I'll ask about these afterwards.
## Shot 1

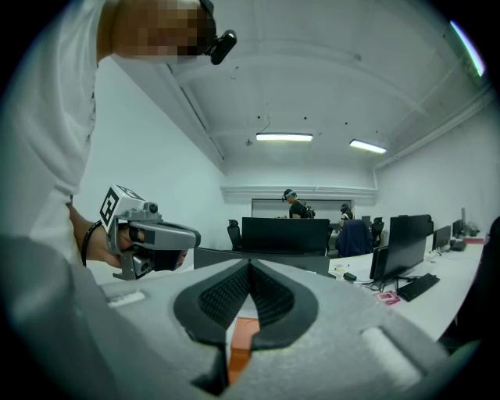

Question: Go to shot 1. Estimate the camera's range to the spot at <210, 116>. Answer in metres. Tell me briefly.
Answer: Roughly 2.44 m.

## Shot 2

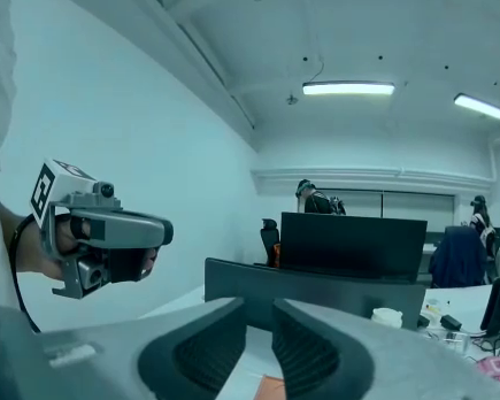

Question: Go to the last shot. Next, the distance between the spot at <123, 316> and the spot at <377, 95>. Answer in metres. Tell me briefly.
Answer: Best guess: 4.39 m.

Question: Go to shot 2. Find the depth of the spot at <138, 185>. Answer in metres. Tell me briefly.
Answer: It's roughly 1.27 m from the lens.

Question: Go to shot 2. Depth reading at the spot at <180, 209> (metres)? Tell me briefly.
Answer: Maybe 1.70 m.

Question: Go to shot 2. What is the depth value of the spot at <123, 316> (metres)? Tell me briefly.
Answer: Around 0.99 m.

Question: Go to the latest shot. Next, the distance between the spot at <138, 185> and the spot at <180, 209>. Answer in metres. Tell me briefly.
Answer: approx 0.51 m

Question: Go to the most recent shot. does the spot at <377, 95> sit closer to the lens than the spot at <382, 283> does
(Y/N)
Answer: N

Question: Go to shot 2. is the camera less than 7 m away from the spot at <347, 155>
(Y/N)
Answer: Y

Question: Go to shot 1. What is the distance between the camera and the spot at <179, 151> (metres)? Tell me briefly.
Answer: It's 1.63 m away.

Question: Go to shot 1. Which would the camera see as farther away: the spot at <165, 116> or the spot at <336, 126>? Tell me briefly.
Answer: The spot at <336, 126>, it's more distant.

